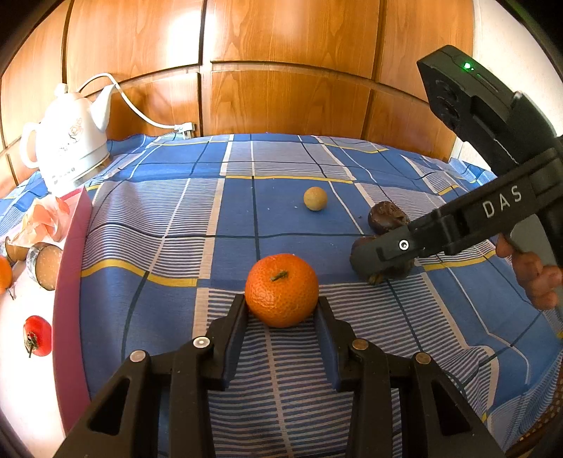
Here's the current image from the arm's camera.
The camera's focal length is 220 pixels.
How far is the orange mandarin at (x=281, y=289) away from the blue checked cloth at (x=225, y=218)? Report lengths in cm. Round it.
11 centimeters
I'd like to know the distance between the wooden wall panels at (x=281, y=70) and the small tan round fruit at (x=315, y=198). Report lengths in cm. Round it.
35 centimeters
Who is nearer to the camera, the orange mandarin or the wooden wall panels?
The orange mandarin
